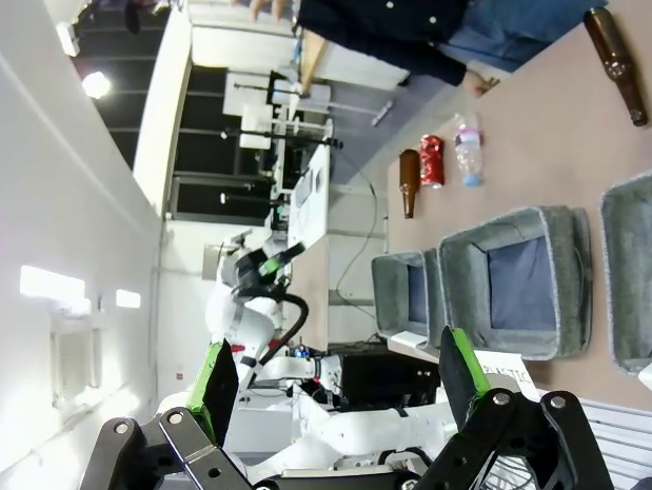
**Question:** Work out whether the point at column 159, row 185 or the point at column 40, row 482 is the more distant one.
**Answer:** The more distant is the point at column 159, row 185.

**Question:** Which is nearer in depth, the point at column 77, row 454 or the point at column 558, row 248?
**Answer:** It looks like the point at column 558, row 248 is nearer.

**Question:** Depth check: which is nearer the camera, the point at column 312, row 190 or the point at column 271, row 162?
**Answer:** The nearer one is the point at column 312, row 190.

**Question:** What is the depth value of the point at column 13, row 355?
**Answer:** Roughly 1.48 m.

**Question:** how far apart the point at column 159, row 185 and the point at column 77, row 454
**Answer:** My estimate is 3.58 m.

